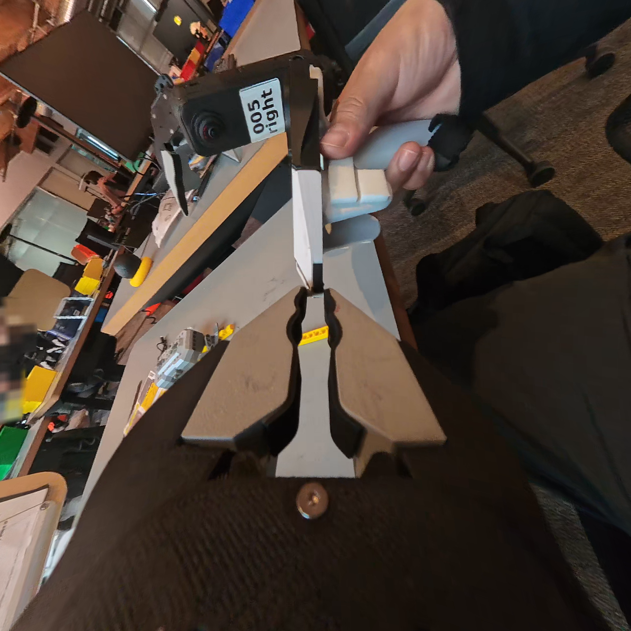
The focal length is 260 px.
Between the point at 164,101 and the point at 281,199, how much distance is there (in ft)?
0.698

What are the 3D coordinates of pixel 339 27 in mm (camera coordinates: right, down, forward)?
(57, -672, 618)

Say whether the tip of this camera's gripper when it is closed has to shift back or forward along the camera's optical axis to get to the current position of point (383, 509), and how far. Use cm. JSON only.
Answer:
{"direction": "back", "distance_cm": 10.4}

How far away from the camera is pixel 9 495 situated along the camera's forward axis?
0.448m

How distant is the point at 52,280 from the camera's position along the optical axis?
5.375ft

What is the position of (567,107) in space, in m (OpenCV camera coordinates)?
(0.811, -0.667, 0.851)

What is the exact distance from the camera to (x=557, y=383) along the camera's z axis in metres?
0.211

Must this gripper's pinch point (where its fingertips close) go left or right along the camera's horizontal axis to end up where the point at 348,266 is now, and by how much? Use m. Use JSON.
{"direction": "right", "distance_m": 0.034}

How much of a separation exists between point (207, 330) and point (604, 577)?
0.856 m

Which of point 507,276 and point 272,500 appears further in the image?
point 507,276

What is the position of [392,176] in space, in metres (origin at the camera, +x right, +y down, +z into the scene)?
(0.054, -0.097, 0.184)

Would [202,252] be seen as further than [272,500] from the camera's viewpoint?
Yes

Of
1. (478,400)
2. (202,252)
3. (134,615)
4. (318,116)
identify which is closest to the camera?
(134,615)

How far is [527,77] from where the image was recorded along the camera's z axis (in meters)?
0.172

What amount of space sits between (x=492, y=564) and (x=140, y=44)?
7.366 metres

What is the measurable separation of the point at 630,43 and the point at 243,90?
134.1 cm

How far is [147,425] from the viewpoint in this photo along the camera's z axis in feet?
0.220

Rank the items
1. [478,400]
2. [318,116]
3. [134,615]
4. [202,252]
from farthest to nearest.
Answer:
[202,252], [478,400], [318,116], [134,615]

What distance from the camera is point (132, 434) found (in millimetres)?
65

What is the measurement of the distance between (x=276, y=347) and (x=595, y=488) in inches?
10.42

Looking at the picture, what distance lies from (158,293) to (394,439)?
689 millimetres

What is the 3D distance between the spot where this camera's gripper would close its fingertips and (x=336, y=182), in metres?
0.063

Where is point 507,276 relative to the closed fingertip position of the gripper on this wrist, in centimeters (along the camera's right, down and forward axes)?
(30.0, -4.6, 26.0)

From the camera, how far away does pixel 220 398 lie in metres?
0.074

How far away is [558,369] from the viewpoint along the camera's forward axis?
21.2cm

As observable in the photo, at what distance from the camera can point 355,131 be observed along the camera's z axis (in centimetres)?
15.4

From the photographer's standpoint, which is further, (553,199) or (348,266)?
(553,199)
